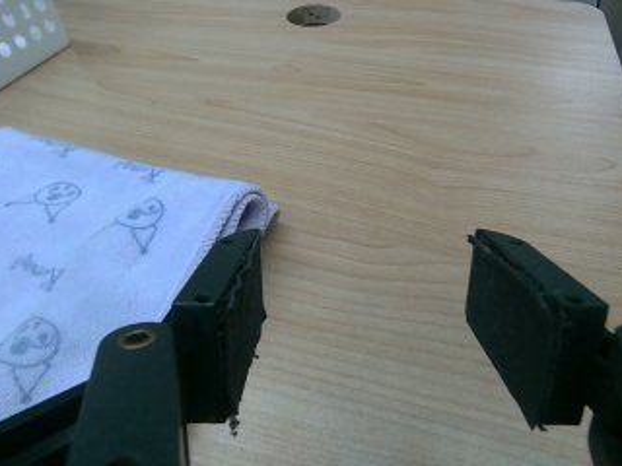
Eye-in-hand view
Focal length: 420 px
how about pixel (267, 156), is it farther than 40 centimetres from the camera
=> No.
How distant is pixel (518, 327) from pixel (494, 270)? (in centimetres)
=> 1.3 centimetres.
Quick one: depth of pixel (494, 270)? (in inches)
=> 3.4 inches.
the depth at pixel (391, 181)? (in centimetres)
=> 22.6 centimetres.
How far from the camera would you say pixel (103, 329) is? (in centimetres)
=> 14.2 centimetres.
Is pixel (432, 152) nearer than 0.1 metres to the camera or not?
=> No.
